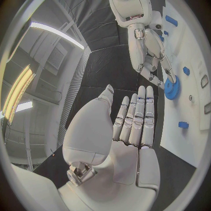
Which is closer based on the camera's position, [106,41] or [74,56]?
[106,41]

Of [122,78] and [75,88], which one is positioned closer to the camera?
[122,78]

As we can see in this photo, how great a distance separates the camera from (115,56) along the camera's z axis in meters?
0.824

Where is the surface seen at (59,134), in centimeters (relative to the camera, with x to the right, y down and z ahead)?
(-104.9, 51.9, 105.5)

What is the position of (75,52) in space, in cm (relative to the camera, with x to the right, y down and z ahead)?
(-90.9, -123.4, 135.3)

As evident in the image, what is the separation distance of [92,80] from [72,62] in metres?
1.023

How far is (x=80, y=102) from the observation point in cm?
93.8

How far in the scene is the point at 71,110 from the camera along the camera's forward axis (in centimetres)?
100.1

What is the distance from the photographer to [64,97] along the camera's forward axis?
1248 mm

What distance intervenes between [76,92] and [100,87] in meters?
0.546

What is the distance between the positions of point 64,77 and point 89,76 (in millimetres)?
888

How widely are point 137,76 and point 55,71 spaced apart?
1.979 metres

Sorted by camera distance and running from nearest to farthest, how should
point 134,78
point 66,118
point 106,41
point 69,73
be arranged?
point 134,78 → point 106,41 → point 66,118 → point 69,73

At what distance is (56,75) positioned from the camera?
4.186ft

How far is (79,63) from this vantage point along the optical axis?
125.5 cm

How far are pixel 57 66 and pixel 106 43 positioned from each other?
4.763 feet

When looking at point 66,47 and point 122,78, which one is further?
point 66,47

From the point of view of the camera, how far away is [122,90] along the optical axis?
0.708 metres

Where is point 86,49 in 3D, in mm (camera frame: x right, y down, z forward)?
(-514, -1162, 1254)

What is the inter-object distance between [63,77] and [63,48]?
75.3 centimetres

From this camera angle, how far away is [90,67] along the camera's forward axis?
1.023m

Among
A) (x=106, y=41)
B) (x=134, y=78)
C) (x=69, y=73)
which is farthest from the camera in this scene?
(x=69, y=73)

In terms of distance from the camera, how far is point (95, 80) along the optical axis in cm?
90.0
